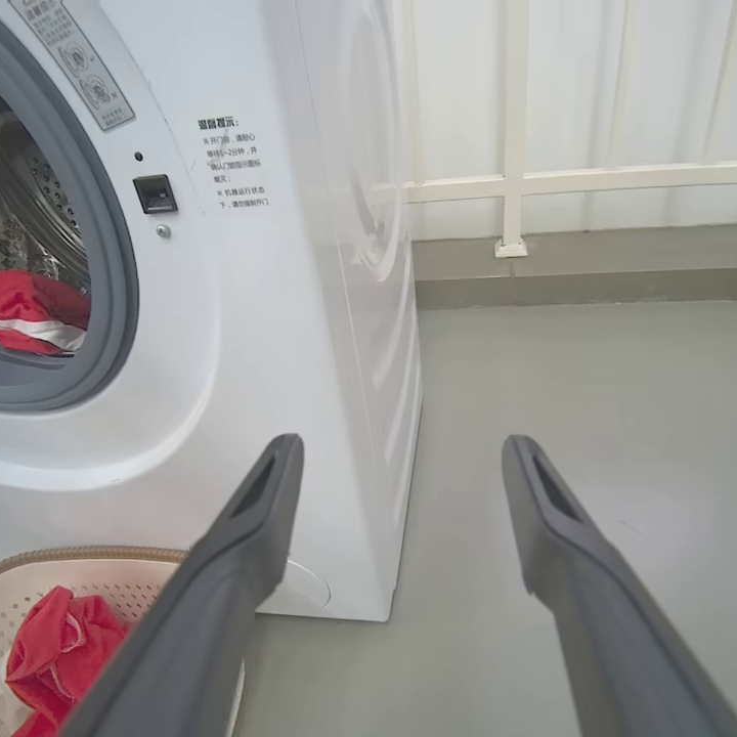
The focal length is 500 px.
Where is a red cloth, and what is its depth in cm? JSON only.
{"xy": [29, 308], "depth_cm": 48.4}
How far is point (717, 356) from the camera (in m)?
0.929
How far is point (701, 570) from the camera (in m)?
0.588
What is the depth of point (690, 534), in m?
0.630
